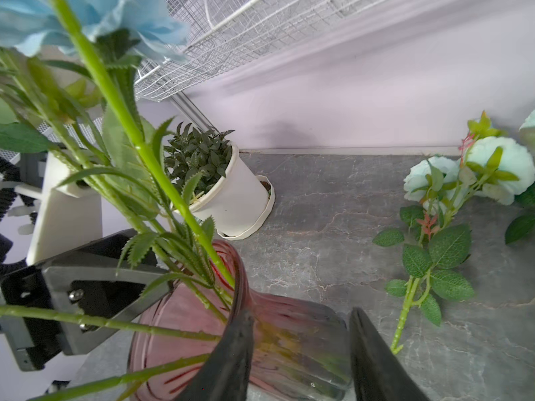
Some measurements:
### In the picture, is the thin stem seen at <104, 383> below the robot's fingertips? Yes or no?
Yes.

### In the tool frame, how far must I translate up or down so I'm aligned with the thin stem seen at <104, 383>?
Down by 2.7 inches.

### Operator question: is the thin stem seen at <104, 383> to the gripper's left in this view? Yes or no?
Yes.

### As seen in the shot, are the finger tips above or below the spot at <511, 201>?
Below.

